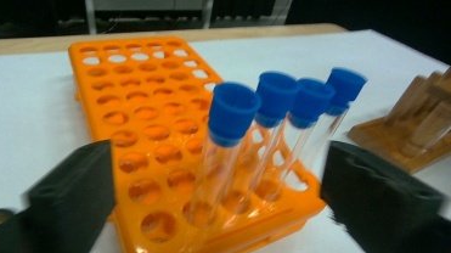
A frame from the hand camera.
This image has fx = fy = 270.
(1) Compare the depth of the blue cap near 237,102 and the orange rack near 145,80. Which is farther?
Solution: The orange rack.
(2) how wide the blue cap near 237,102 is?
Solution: 1.4 cm.
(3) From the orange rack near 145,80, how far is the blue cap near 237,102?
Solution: 15.3 cm.
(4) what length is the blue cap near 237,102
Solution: 2.2 cm.
